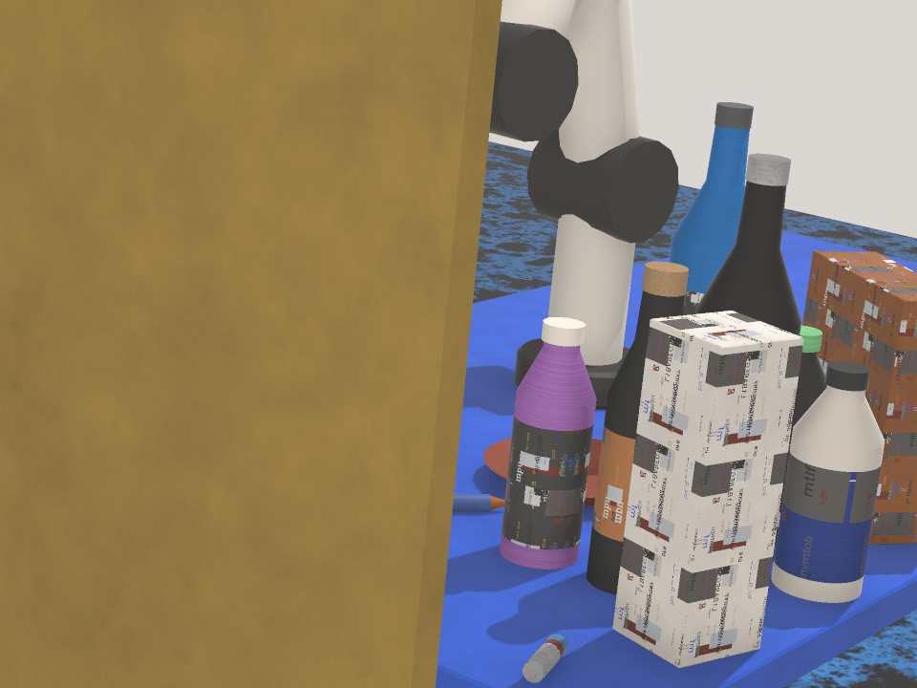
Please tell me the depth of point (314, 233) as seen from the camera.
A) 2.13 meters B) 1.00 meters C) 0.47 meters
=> B
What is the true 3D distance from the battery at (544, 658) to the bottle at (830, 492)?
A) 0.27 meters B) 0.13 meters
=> A
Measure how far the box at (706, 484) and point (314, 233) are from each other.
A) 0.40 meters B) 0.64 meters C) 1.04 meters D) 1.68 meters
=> A
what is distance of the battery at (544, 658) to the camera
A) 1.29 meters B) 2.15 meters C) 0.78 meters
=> A
